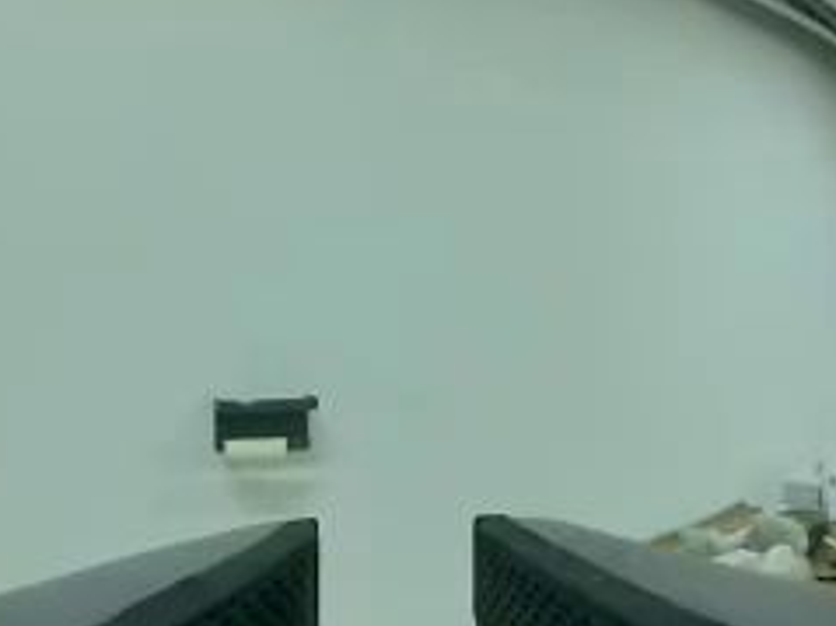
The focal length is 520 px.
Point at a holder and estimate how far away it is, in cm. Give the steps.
Location: (267, 421)
Endpoints: (214, 430), (308, 426)
Size in pixels = sqrt((308 - 214)^2 + (430 - 426)^2) = 94 px
Actual size ≈ 17.8 cm
Distance = focal length * actual size / size in pixels = 520 * 17.8 / 94 = 98.5 cm
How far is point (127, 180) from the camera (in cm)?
95.8
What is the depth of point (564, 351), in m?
1.252
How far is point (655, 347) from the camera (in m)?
1.372
